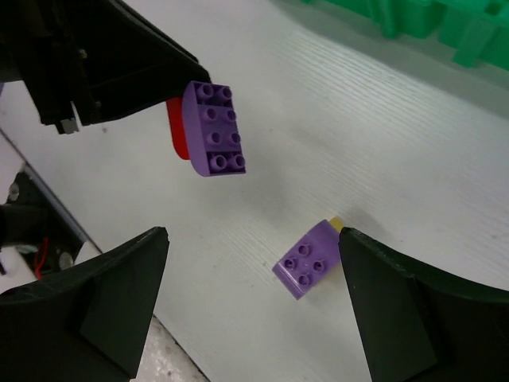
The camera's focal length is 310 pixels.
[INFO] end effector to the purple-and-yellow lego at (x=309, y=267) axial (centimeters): 2.8
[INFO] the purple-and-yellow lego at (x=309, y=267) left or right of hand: right
